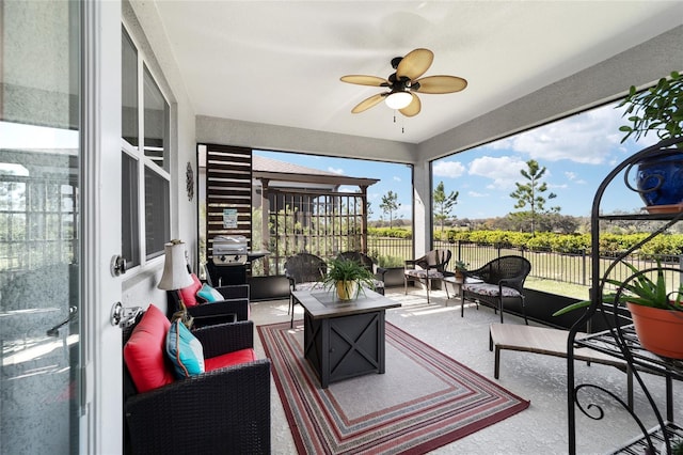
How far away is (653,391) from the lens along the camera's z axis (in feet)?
6.84

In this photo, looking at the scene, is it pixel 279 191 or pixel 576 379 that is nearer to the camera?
pixel 576 379

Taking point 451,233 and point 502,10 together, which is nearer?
point 502,10

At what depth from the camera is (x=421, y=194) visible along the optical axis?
559 centimetres

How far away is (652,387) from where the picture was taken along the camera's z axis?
2.13 m

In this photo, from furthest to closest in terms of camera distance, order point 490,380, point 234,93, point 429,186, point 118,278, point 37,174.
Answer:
point 429,186 → point 234,93 → point 490,380 → point 118,278 → point 37,174

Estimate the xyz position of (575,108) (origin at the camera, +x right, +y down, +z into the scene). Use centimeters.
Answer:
(259, -132, 304)

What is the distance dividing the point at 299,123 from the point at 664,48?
13.3 feet

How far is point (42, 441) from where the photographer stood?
71 cm

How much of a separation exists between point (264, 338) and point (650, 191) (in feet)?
10.6

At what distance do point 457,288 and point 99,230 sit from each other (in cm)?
514

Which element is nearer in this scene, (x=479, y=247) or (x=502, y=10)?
(x=502, y=10)

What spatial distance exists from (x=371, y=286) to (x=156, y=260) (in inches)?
76.0

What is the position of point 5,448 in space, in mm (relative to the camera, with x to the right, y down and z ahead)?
(-754, 495, 618)

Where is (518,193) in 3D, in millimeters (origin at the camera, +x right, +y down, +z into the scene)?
(2554, -486, 3977)

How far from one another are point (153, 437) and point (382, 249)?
16.0 ft

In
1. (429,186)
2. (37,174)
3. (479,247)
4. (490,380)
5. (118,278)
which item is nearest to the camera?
(37,174)

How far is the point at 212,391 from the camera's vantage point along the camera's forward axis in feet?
4.12

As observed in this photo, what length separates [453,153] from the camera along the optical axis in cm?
485

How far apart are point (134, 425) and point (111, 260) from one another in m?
0.73

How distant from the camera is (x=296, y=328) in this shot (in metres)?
3.39

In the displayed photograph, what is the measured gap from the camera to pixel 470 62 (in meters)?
2.83

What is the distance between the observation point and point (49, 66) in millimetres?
750
